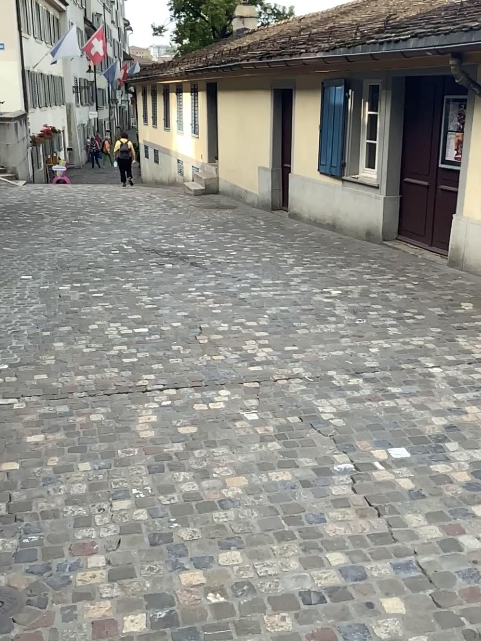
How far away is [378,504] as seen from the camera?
131 inches

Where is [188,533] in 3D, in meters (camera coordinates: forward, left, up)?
(3.10, 0.21, -0.85)

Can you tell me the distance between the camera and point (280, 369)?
16.2 ft

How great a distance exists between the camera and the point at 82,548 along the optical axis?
2988 mm

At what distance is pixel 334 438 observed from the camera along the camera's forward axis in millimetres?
3961

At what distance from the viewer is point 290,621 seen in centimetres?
259

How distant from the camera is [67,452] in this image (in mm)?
3777

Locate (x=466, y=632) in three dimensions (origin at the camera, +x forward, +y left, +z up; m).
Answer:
(2.53, -0.75, -1.03)

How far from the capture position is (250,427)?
406 cm

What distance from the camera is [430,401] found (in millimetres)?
4448

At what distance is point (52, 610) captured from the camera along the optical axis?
2.62m
